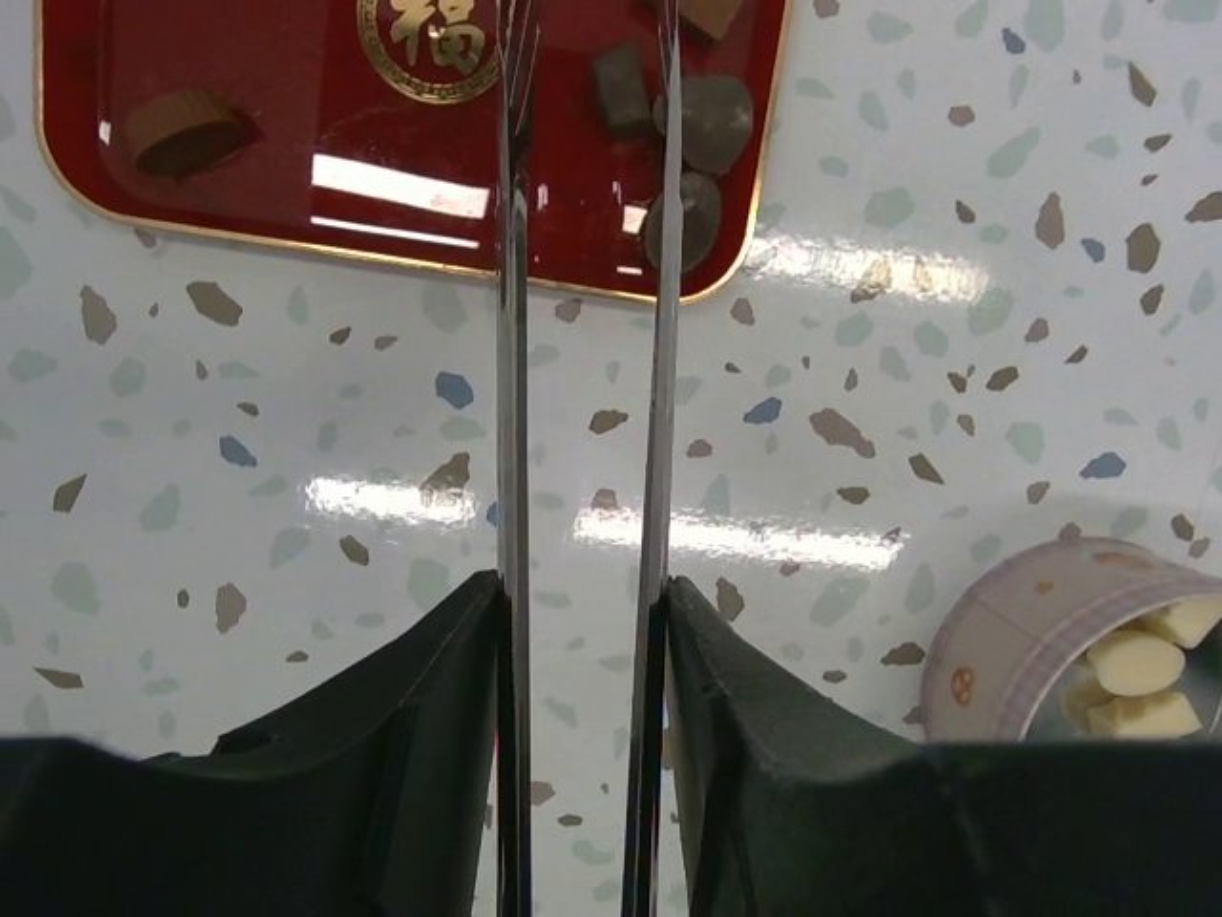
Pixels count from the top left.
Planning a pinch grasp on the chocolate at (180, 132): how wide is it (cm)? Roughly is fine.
about 3 cm
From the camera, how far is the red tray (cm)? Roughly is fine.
about 27 cm
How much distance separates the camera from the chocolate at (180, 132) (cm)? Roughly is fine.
about 24 cm
